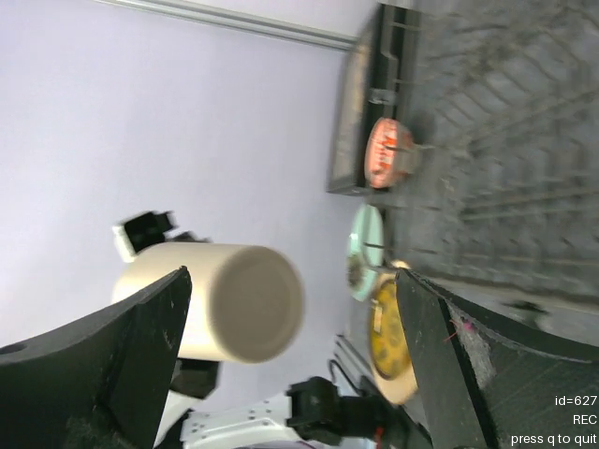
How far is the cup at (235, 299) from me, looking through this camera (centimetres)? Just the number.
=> 18.2
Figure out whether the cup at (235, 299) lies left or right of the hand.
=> left
